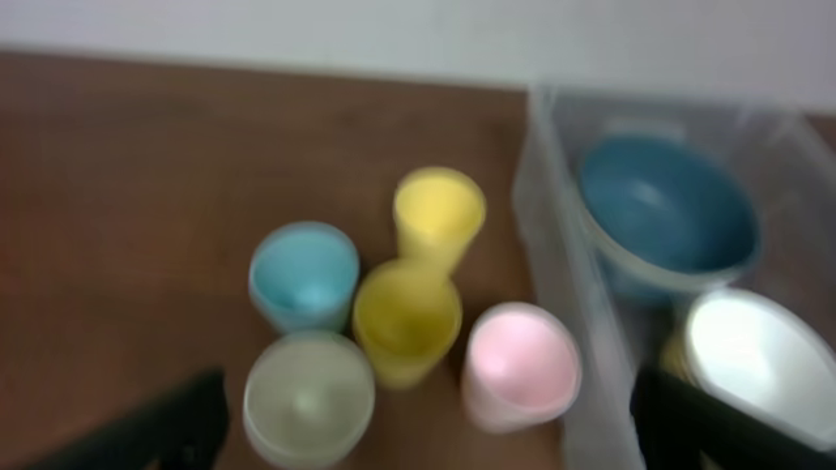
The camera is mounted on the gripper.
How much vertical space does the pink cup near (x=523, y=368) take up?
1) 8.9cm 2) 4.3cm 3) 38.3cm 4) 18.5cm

1) 8.9cm

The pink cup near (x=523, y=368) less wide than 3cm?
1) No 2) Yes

1) No

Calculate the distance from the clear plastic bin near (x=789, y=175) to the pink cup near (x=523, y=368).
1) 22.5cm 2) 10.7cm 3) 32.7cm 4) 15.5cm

3) 32.7cm

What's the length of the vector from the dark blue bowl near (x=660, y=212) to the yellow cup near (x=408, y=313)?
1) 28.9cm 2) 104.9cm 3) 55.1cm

1) 28.9cm

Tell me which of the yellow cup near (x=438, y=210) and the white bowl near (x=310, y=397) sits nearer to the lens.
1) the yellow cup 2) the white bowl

2) the white bowl

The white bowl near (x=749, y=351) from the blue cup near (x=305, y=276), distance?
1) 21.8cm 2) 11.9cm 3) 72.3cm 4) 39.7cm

4) 39.7cm

